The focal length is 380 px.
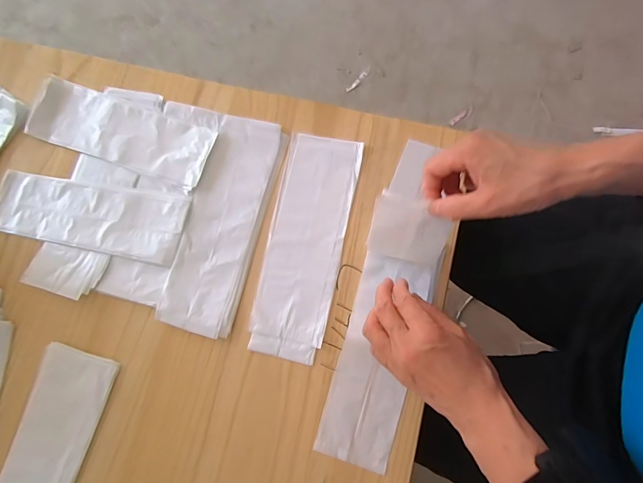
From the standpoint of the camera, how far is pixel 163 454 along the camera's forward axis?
0.405m

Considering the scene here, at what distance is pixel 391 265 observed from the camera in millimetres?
428

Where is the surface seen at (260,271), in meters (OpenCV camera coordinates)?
(-0.071, 0.035, 0.442)

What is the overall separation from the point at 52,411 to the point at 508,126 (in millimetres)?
1048

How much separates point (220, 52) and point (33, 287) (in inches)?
32.63

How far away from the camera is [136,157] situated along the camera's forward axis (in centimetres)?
47.3

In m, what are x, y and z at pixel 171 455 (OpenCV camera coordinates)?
(-0.160, 0.228, 0.404)

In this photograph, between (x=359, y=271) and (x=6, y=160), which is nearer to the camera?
(x=359, y=271)

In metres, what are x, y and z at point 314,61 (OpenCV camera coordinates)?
(-0.019, -0.475, 1.001)

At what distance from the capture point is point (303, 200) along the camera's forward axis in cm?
45.4

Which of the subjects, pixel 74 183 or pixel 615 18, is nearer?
pixel 74 183

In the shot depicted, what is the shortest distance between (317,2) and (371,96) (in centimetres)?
30.9

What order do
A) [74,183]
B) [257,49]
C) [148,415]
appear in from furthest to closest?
[257,49]
[74,183]
[148,415]

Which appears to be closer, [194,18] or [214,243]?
[214,243]

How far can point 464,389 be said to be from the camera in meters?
0.305

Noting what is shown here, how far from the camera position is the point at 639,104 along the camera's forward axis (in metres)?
0.911

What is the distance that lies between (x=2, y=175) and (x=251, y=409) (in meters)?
0.424

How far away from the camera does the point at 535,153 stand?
0.908 feet

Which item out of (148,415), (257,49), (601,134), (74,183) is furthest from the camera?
(257,49)

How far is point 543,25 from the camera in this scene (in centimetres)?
98.9

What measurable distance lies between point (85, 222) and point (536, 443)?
0.503m

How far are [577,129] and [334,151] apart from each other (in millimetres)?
777

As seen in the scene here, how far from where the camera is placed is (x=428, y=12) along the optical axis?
1.031m
